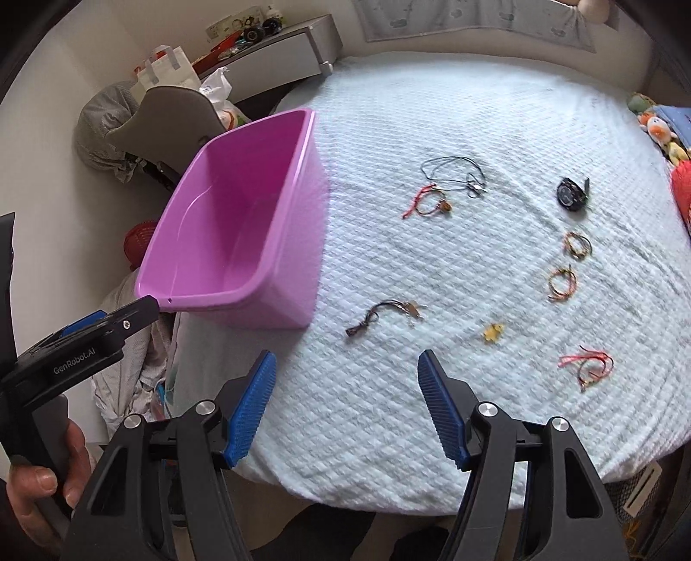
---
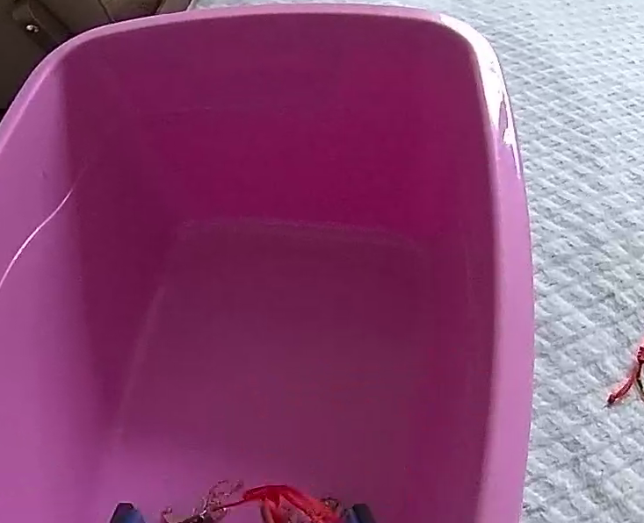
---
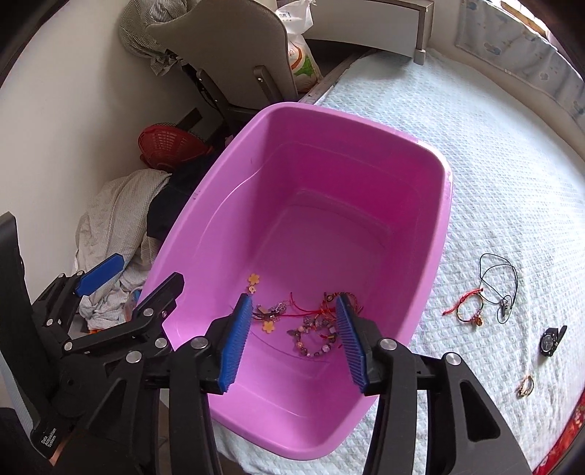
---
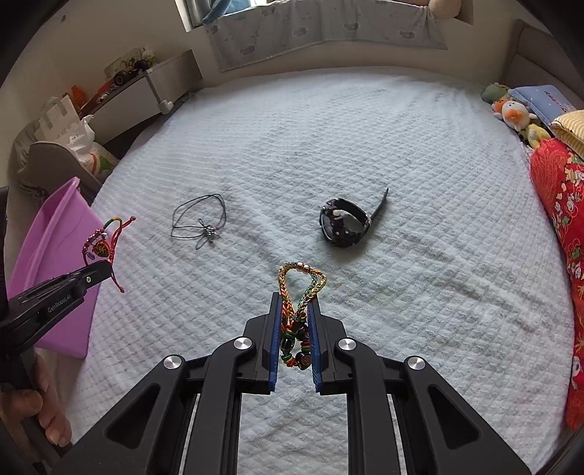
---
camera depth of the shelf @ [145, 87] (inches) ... 21.1
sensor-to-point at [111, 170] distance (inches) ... 27.1
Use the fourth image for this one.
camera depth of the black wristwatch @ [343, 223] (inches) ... 11.1
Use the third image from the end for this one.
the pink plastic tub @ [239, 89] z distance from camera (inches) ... 12.2
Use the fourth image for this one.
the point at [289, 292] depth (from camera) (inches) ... 11.0
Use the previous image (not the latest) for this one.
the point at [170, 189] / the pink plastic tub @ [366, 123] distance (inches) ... 24.2
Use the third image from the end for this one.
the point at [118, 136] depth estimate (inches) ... 12.9
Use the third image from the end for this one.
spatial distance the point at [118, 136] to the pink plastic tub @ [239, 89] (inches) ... 3.4
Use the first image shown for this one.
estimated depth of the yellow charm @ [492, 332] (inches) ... 12.8
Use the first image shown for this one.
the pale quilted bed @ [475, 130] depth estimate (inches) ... 19.0
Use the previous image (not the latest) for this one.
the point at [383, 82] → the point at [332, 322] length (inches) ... 25.2
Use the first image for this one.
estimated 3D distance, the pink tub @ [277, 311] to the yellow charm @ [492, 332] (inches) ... 11.4
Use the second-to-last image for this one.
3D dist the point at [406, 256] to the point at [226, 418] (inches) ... 10.0
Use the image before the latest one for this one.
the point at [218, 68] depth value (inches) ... 19.5
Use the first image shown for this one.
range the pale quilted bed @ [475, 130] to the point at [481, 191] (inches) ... 8.3
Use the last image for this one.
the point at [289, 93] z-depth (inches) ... 24.9
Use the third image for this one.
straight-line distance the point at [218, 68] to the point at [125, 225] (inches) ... 23.8
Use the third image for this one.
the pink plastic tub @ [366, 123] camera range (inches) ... 8.7
